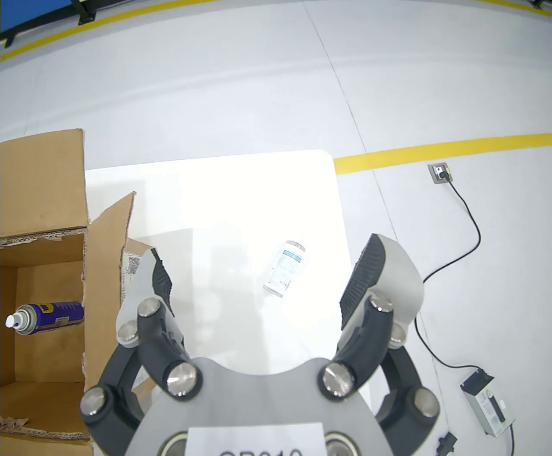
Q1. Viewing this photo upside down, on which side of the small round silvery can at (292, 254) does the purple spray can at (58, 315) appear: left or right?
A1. right

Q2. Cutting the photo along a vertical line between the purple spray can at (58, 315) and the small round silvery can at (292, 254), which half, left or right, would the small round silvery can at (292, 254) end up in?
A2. right

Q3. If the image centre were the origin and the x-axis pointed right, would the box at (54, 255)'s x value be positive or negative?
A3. negative

